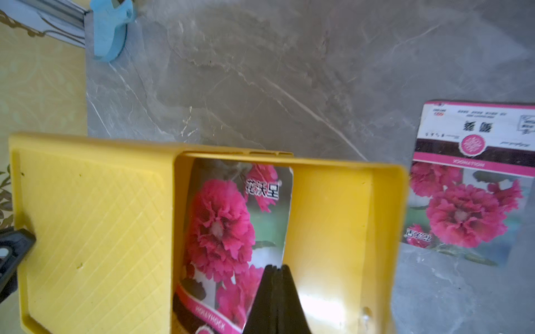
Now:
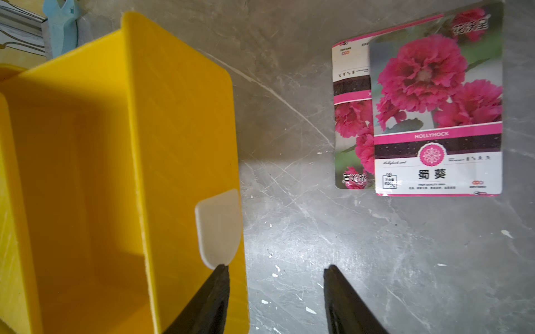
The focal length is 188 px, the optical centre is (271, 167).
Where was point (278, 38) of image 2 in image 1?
[356, 85]
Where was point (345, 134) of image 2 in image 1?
[419, 192]
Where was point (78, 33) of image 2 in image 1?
[126, 35]
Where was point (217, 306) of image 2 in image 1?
on the gripper
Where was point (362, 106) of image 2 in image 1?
[444, 170]
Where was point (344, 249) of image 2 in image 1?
[400, 302]
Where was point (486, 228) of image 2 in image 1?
out of view
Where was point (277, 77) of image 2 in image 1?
[350, 122]
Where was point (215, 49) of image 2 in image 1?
[282, 80]
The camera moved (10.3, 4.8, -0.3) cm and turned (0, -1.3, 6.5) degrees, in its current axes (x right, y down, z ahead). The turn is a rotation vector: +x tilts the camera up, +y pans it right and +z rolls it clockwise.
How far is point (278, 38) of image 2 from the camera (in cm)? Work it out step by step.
Same point in image 1: (356, 85)
Lens distortion: small, but non-square pixels can throw off triangulation
Estimated depth: about 26.7 cm
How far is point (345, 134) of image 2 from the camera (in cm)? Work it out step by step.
Same point in image 1: (419, 192)
Lens distortion: small
Without the rotation = (419, 192) rotated by (0, 1.3, -6.5) degrees = (428, 175)
Shift in x = 428 - 345 = 83 px
Pixels from centre = 428 - 271 = 157 px
Depth = (focal length * move right - pixels from centre * move ahead) / shift = (188 * 10.3 - 157 * (-0.3)) / 83 = (1936.4 - (-47.1)) / 83 = 1983.5 / 83 = 23.9 cm
